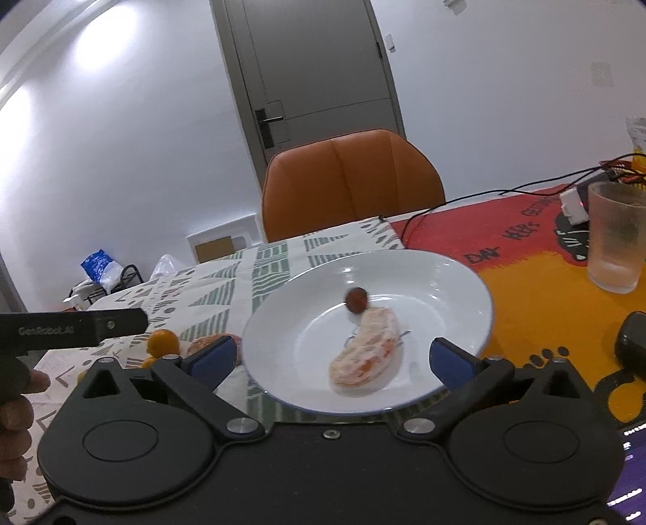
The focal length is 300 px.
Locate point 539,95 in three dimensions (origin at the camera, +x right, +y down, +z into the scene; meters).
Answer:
(0.527, -0.436, 0.534)

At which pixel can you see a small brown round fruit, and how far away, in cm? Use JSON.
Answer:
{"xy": [355, 299], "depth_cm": 28.3}

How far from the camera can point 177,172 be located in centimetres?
154.8

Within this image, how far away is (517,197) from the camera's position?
491 mm

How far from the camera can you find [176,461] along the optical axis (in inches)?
1.61

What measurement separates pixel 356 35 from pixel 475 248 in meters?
1.61

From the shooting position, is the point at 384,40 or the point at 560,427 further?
the point at 384,40

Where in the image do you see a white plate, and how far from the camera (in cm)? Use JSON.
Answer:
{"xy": [443, 274], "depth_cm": 26.6}

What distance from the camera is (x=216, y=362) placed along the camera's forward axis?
111 mm

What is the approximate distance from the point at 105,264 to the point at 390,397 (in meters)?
2.11

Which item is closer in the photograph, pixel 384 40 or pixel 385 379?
pixel 385 379

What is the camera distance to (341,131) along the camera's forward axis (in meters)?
1.56

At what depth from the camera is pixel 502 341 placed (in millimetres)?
217

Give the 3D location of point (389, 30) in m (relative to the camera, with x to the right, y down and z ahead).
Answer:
(0.307, -1.256, 1.221)

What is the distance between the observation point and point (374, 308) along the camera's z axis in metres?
0.27

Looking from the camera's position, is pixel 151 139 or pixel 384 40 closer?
pixel 384 40

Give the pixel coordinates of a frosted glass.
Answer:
(615, 236)

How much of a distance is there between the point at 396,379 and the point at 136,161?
191.6 cm

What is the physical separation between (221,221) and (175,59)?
1064mm

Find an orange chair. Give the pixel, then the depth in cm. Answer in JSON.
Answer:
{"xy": [353, 182], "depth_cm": 78.8}

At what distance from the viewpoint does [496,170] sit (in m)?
0.88

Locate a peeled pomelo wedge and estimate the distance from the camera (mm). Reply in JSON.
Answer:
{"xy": [365, 353], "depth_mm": 211}
